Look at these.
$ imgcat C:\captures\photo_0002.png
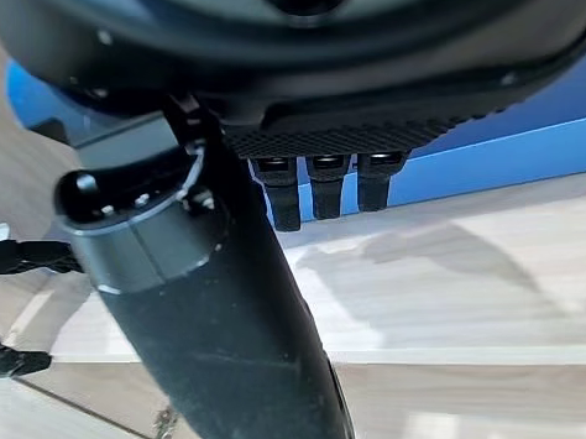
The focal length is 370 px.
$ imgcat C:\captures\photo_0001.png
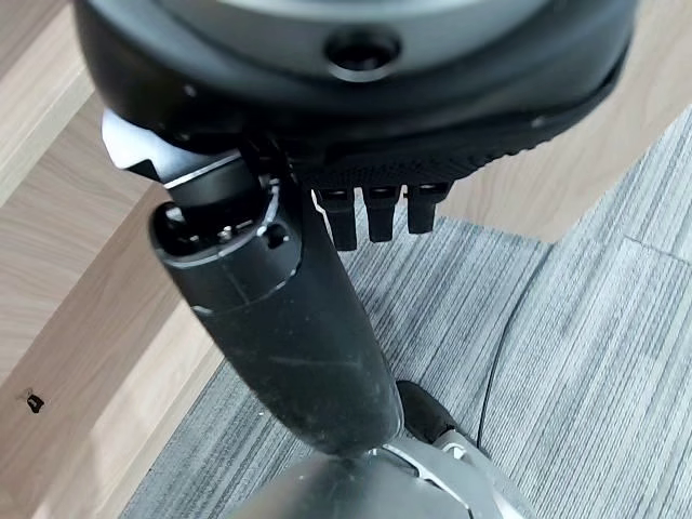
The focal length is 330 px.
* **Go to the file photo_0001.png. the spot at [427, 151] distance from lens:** 5.2 cm
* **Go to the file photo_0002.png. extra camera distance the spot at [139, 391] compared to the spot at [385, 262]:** 33.7 cm
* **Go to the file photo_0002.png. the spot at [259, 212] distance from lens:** 7.8 cm
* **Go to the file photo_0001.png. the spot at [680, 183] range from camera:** 54.1 cm
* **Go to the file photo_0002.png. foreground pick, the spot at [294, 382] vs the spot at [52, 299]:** the spot at [294, 382]
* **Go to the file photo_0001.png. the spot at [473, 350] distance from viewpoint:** 53.6 cm
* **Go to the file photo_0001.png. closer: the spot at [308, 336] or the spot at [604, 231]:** the spot at [308, 336]
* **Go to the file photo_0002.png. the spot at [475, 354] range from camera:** 15.7 cm
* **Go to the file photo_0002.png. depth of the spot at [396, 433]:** 47.8 cm
